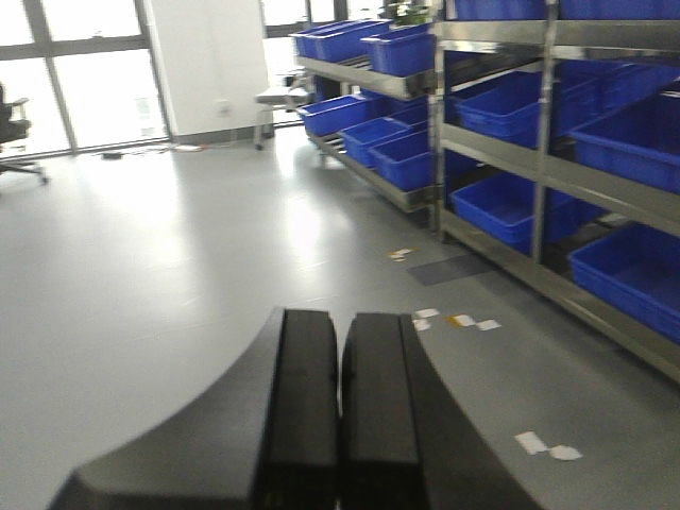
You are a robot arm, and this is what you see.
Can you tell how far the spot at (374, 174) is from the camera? Roughly 2.82 metres.
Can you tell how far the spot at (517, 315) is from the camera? Roughly 1.88 metres.
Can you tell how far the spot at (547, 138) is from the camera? Roughly 1.68 metres.
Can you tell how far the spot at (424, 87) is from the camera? Roughly 2.34 metres.
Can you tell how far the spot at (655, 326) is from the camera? Roughly 1.43 metres.
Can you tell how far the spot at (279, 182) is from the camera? Roughly 3.55 metres.
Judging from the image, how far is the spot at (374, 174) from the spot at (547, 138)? Roughly 1.22 metres.
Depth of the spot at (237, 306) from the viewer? Roughly 2.09 metres.
